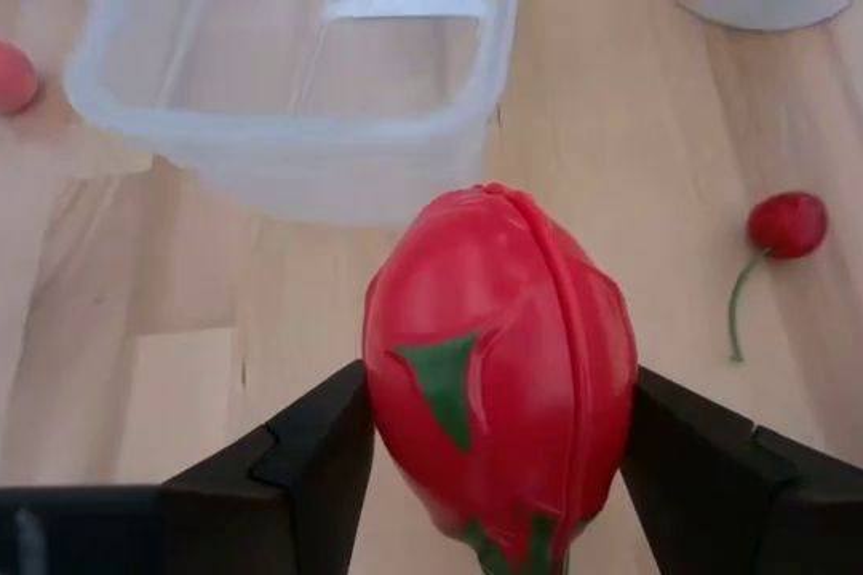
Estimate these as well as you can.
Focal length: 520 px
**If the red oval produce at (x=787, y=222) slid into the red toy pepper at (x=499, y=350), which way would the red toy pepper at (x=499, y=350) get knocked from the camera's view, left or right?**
left

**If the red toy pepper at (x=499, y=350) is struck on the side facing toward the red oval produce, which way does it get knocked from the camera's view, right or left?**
left

